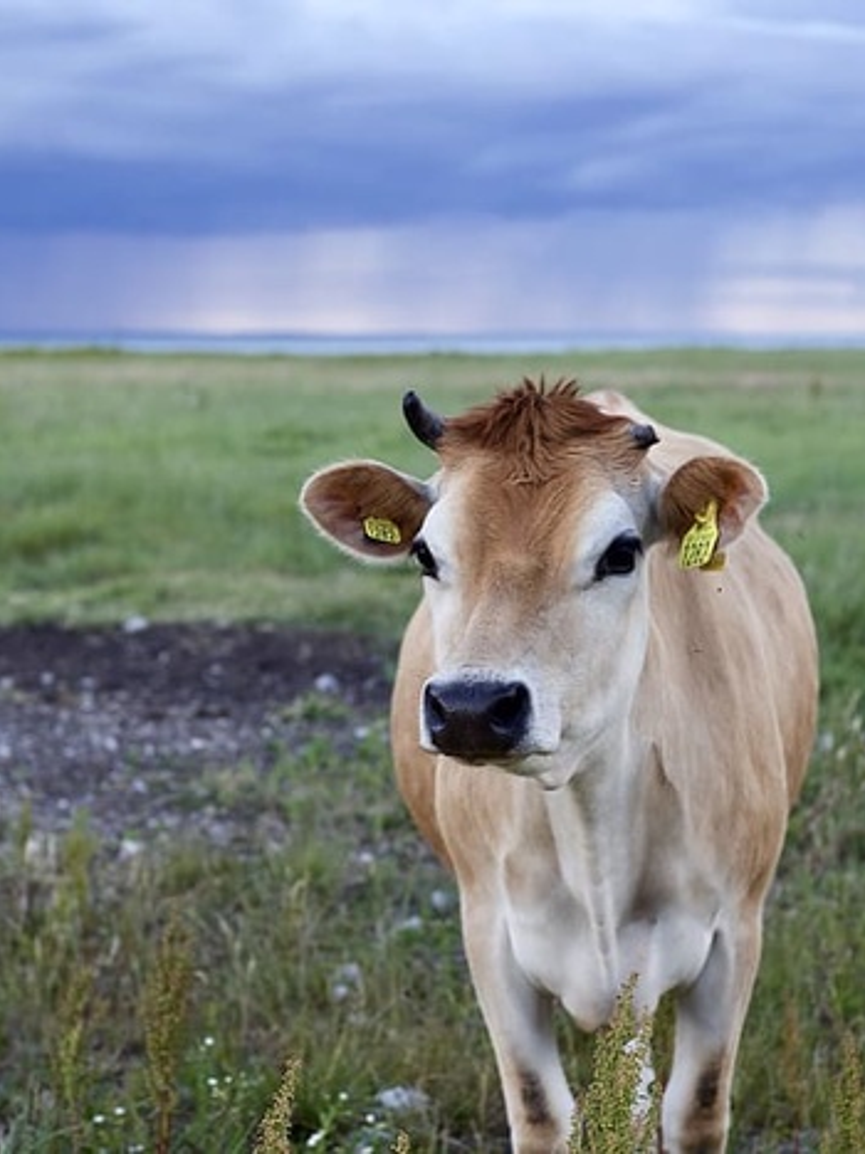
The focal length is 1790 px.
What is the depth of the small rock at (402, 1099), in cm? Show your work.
Opposite edges: (374, 1101), (432, 1101)
Real size ~ 16.2 cm
Size in the image = 432 - 374 = 58 px
Distance = focal length * real size / size in the image = 1790 * 16.2 / 58 = 500.0 cm
